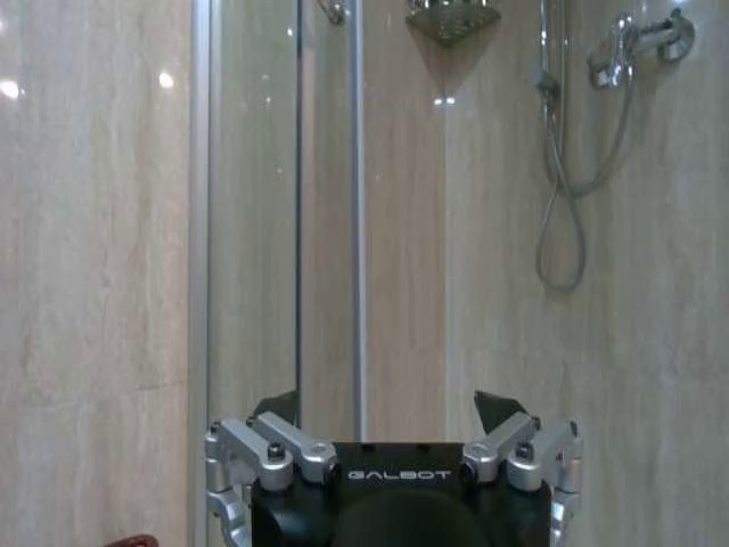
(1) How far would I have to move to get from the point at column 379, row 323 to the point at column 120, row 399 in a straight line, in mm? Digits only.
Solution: 684
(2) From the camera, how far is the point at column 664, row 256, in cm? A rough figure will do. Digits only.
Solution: 87
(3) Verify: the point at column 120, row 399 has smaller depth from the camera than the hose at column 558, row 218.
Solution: yes
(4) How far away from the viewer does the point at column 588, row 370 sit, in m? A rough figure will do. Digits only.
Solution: 0.99
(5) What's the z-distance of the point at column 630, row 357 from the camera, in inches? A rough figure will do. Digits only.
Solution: 36
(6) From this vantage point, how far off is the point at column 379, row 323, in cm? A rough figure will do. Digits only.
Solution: 115
